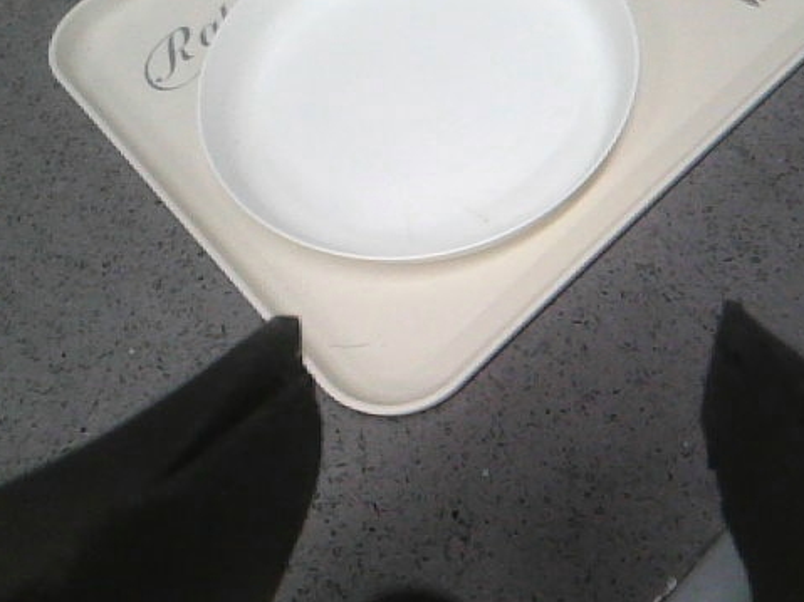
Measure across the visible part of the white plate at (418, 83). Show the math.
Physical size ≈ 18.7 cm
Edges: (200, 83), (635, 83)
Size in pixels = 635 - 200 = 435 px
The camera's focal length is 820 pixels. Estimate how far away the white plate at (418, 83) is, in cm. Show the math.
Distance = focal length × physical size / size in pixels = 820 × 18.7 / 435 = 35.3 cm
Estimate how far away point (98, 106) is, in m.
0.373
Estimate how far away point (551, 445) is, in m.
0.279
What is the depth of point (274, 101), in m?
0.366
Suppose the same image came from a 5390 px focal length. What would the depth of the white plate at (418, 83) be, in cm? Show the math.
Distance = focal length × physical size / size in pixels = 5390 × 18.7 / 435 = 231.7 cm
